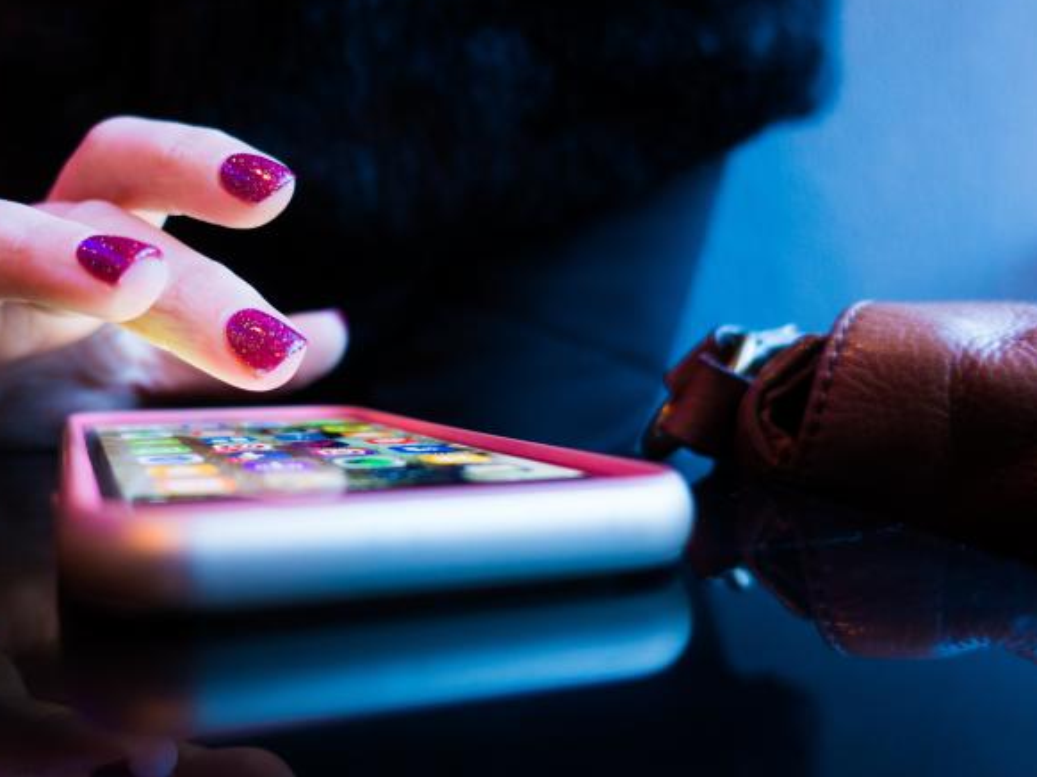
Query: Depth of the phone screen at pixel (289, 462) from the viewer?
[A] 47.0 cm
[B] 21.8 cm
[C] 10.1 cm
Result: [B] 21.8 cm
